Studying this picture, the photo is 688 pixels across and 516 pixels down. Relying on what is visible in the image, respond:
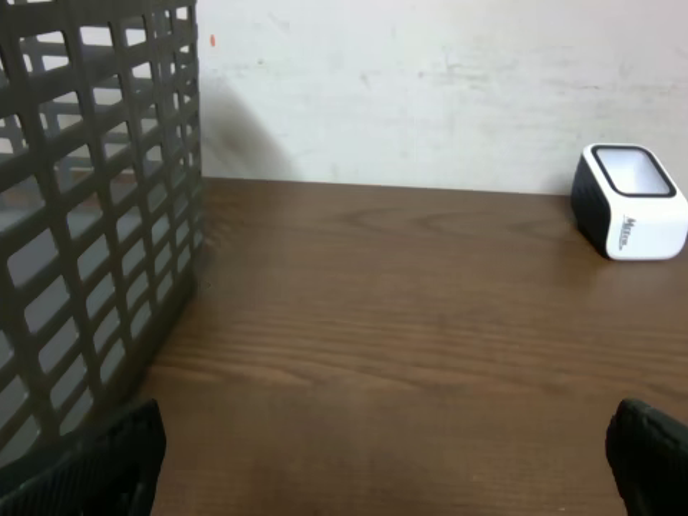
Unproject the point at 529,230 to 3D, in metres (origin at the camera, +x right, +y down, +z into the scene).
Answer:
(0.212, -0.032, 0.516)

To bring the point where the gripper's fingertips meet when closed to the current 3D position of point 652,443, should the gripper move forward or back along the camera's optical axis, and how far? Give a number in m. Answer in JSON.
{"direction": "back", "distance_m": 0.020}

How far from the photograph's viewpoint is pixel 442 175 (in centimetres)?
60.4

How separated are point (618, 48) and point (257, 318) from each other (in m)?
0.50

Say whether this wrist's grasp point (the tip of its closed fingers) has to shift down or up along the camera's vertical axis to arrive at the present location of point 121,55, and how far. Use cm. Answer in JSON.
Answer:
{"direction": "up", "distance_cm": 13.4}

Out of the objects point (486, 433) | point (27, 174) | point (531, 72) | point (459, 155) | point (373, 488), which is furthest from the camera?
point (459, 155)

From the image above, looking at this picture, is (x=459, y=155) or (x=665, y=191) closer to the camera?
(x=665, y=191)

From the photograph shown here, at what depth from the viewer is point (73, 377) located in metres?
0.23

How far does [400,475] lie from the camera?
10.42 inches

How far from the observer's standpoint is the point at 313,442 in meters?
0.28

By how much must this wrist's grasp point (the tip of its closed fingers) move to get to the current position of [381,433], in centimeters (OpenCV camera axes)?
(1.6, 7.5, 19.4)

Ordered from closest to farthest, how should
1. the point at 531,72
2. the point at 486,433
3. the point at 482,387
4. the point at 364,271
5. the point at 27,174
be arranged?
the point at 27,174
the point at 486,433
the point at 482,387
the point at 364,271
the point at 531,72

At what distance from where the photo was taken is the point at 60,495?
7.1 cm

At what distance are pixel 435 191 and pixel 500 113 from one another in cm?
12.5

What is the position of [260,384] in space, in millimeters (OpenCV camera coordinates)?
(-57, 87, 325)

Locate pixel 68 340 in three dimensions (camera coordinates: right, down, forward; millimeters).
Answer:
(-127, 38, 226)

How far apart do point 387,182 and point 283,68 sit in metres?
0.19

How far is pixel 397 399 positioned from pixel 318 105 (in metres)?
0.39

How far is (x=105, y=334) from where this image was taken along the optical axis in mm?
260

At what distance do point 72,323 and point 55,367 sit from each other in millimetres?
23

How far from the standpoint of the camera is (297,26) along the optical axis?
53.2 cm

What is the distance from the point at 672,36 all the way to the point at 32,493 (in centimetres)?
65.9

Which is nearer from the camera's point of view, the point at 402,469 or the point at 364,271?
the point at 402,469

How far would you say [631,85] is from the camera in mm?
524

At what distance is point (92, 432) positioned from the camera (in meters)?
0.08

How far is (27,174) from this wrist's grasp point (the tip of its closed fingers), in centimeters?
16.5

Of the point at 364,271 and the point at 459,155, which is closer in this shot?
the point at 364,271
